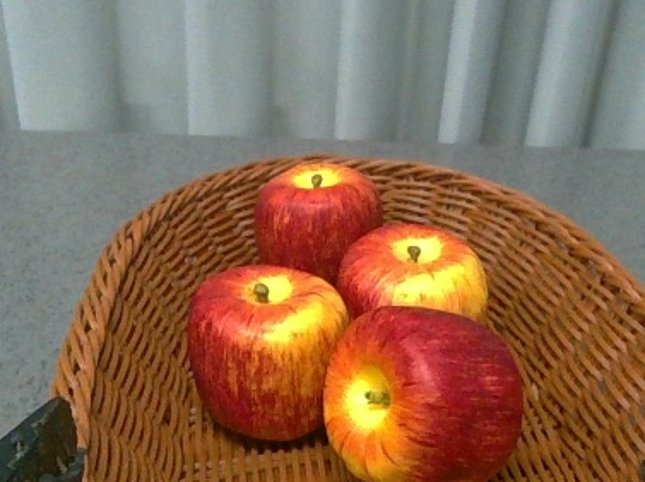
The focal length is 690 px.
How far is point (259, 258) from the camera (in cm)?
37.2
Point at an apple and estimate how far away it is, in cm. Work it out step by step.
Pixel: (425, 395)
Opposite edges: (323, 391), (522, 416)
Span in pixels = √((522 - 323)² + (416 - 391)²) = 201 px
Actual span ≈ 7.0 cm
Distance from the camera = focal length · actual span / span in pixels = 690 · 7.0 / 201 = 24.0 cm
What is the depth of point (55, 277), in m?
0.421
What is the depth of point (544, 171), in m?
0.591
